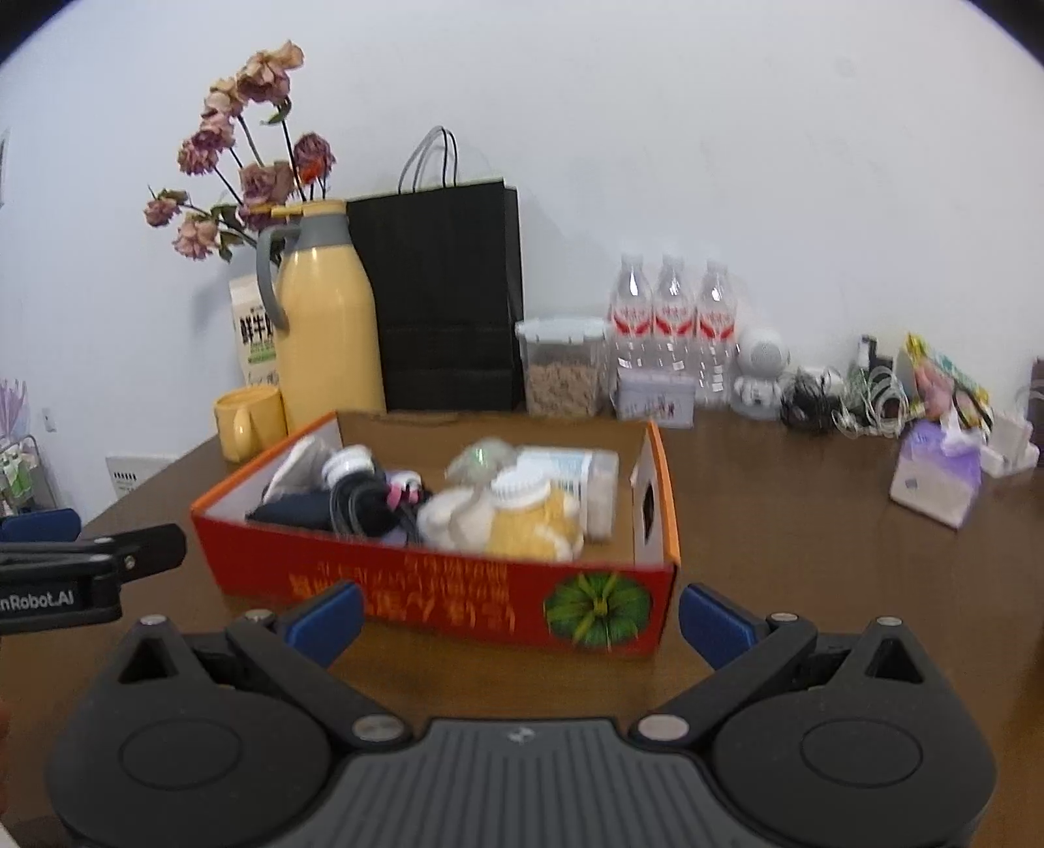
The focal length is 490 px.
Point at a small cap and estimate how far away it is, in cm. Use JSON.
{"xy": [516, 487], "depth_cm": 31.6}
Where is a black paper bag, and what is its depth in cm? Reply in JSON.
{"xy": [440, 254], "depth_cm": 60.0}
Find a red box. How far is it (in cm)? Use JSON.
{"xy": [465, 596], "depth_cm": 26.3}
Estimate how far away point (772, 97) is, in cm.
50.3
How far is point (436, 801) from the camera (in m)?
0.043
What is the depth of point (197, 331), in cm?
81.7
